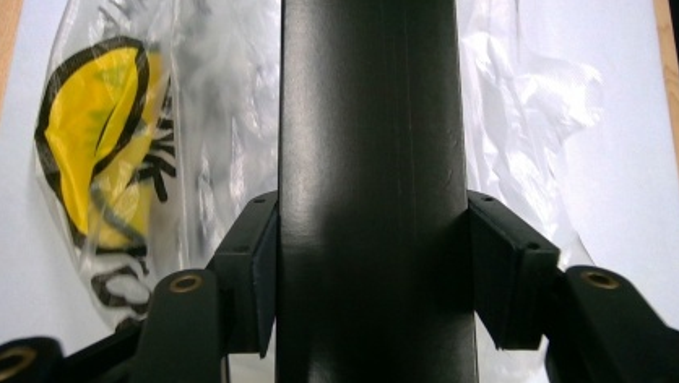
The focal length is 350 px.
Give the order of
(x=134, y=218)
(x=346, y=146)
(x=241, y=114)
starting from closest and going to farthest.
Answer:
(x=346, y=146)
(x=134, y=218)
(x=241, y=114)

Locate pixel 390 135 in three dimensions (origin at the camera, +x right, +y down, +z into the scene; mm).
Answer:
(12, -14, 86)

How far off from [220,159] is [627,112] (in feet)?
1.160

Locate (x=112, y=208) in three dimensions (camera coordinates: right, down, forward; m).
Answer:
(-0.106, 0.008, 0.165)

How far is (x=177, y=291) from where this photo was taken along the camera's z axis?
0.063 m

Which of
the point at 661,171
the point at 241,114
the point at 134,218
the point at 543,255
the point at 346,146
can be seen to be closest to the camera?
the point at 543,255

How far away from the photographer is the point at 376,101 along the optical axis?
0.285 ft

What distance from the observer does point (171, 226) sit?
0.600ft

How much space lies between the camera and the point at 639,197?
0.304 meters

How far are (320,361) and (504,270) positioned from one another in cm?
4.4

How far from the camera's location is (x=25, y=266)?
18.1 cm

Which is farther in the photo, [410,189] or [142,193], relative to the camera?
[142,193]

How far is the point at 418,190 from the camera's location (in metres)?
0.084

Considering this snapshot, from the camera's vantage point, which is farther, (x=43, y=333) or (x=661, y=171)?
(x=661, y=171)

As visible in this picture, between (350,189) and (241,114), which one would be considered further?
(241,114)

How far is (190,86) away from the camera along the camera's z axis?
0.187m

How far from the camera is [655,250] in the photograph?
29.9 centimetres

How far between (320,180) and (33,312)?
18.9 centimetres

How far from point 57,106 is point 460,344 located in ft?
0.664

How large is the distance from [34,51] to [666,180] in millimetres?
484

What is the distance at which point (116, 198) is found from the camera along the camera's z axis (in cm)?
16.6

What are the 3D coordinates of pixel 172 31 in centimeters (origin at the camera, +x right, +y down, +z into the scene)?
(-9.2, -8.8, 19.4)

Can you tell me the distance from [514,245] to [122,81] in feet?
0.629
